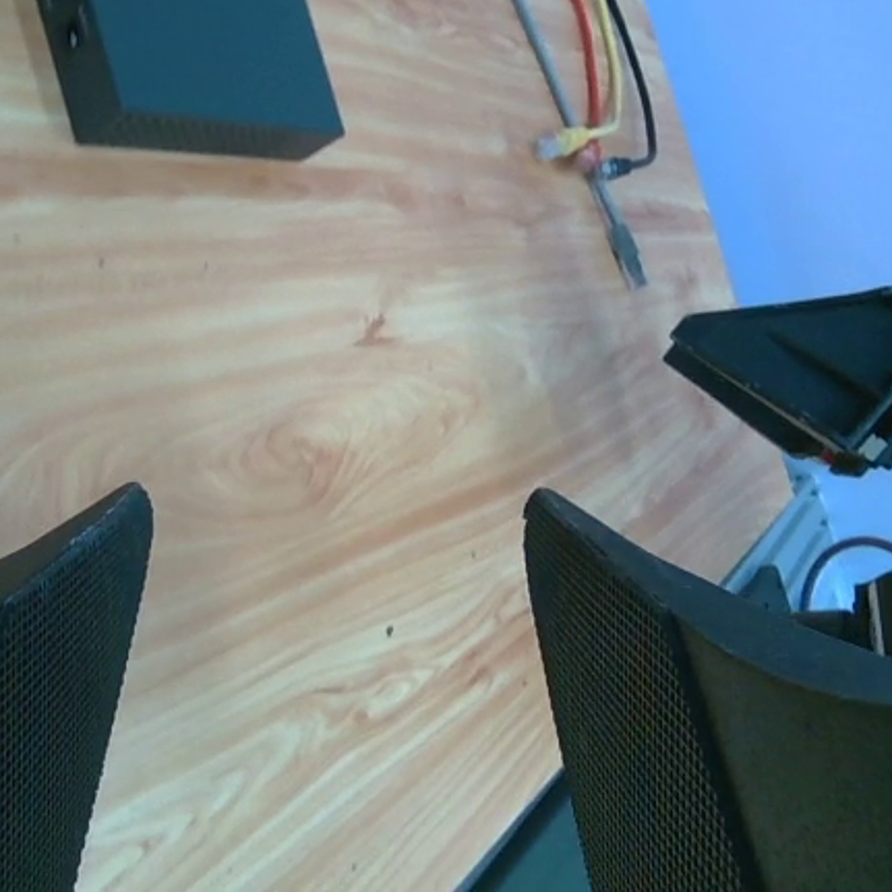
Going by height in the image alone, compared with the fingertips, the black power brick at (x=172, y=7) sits higher.
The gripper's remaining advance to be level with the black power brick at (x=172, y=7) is 17 centimeters.
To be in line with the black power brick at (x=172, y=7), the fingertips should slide 5 centimeters left.
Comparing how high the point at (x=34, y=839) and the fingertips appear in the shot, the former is lower.
